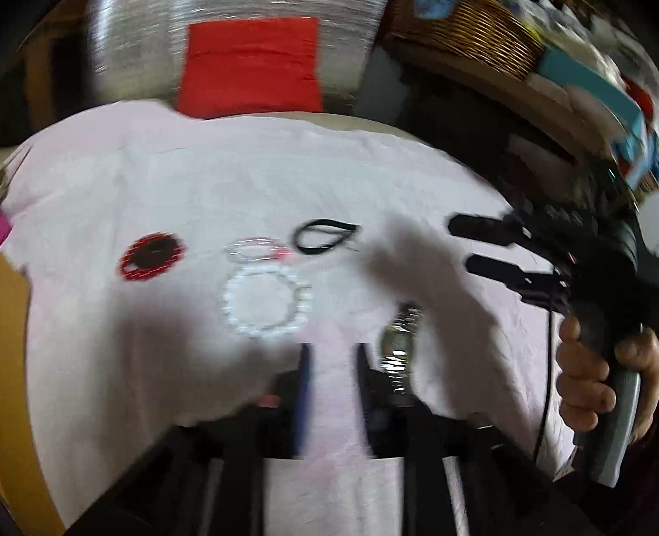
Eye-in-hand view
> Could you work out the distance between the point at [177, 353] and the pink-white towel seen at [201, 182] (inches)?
8.4 inches
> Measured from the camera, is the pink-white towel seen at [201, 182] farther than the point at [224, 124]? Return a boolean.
false
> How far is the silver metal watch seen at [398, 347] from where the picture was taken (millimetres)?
191 millimetres
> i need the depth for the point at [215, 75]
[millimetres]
508 millimetres
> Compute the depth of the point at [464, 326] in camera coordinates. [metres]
0.218 metres
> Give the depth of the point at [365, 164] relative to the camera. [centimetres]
37.1 centimetres
